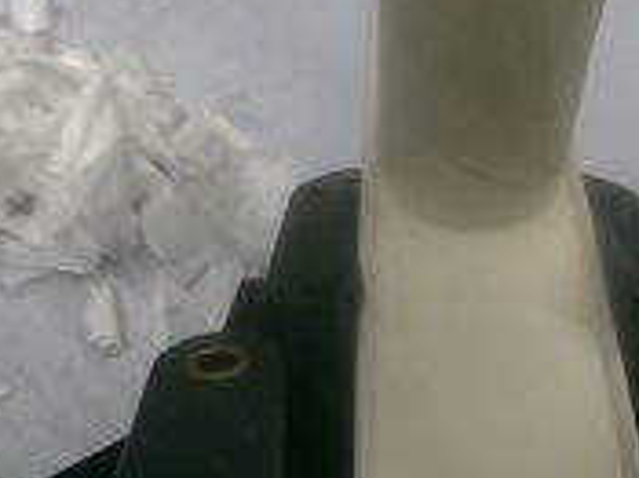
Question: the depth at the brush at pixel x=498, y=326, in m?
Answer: 0.085 m.

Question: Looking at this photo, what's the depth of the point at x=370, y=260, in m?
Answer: 0.092 m.

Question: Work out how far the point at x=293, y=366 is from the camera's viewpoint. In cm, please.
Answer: 8.2 cm.

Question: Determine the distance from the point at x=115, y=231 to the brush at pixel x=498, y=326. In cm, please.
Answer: 14.4 cm.

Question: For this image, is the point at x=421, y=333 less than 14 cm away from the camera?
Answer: Yep.

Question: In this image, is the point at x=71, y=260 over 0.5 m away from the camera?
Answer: Nope.

